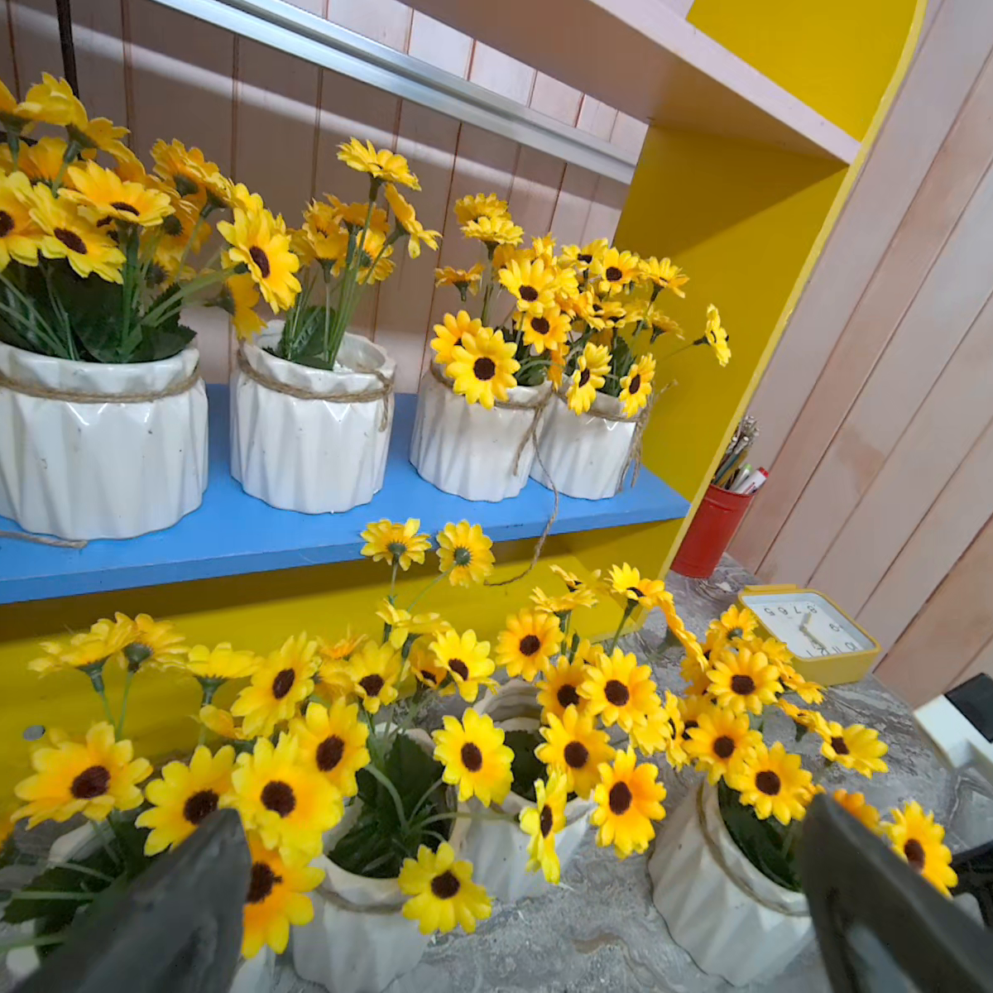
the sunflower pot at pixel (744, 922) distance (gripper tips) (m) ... 0.28
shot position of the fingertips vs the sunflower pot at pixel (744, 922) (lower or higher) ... higher
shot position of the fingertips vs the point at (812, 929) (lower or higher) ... higher
